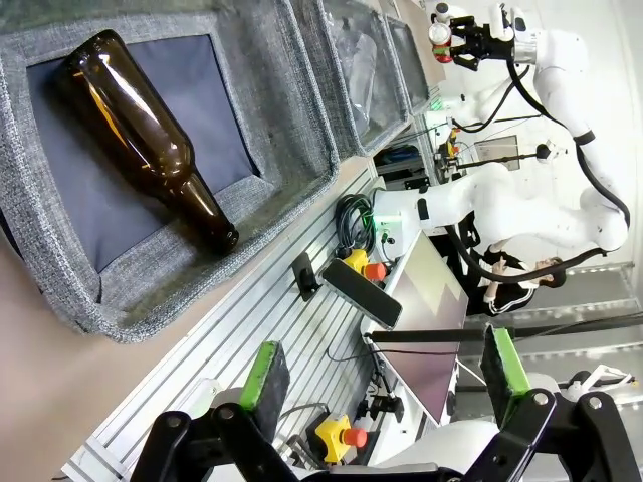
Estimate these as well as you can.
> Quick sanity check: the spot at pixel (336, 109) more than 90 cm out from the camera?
No
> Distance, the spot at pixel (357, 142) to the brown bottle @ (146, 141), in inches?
They're about 9.9 in apart.
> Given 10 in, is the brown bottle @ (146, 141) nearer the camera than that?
Yes
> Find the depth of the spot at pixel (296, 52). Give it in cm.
Approximately 32.8 cm.
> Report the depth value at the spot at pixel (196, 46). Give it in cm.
About 30.4 cm from the camera.
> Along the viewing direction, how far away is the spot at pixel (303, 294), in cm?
It's about 69.9 cm away.
